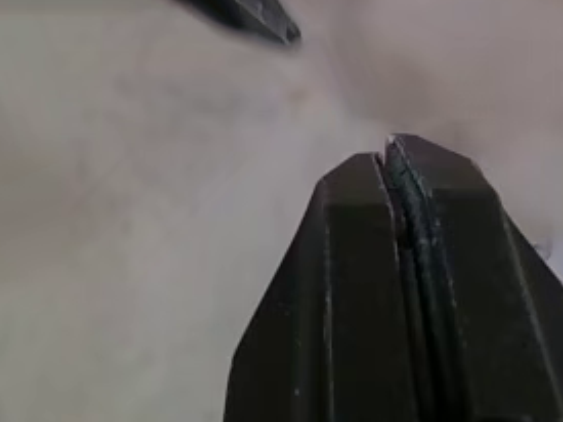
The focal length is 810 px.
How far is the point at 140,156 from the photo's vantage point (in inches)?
7.53

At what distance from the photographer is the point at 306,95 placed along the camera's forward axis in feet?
0.644

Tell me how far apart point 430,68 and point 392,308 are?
0.454 feet

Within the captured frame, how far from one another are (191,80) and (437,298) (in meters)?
0.145

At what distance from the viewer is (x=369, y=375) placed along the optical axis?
0.062 metres

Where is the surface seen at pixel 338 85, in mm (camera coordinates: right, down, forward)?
(14, -31, 197)

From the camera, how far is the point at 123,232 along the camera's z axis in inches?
7.11

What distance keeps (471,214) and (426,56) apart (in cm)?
13.2

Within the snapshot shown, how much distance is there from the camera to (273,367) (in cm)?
6.6

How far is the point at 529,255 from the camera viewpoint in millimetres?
73

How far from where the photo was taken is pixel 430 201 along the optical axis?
0.075 meters

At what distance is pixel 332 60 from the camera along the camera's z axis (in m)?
0.202

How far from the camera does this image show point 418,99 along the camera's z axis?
0.628 feet

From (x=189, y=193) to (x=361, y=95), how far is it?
0.048 meters

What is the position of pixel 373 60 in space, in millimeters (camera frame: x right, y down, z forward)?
(23, -38, 200)

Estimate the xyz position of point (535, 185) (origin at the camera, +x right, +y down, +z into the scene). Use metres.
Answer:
(0.055, -0.006, 0.173)
